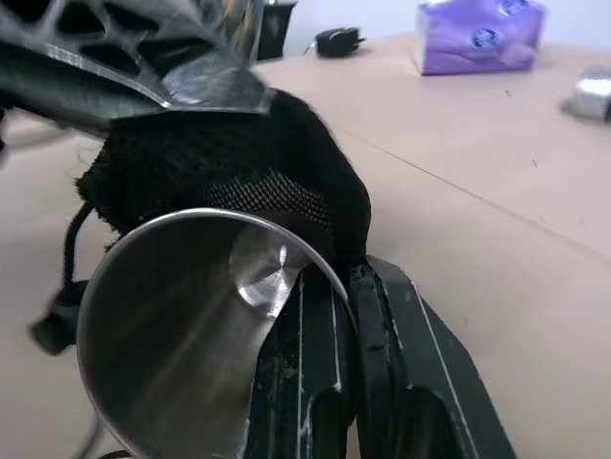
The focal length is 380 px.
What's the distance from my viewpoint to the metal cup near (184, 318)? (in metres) ~0.108 m
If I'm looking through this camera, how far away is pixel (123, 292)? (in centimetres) ~8.0 cm
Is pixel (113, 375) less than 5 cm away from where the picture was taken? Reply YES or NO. NO
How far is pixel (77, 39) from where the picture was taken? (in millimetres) ~69 mm
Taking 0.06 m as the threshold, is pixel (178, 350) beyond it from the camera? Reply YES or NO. YES
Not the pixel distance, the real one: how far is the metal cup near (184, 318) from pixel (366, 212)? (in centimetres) ~6.1 cm
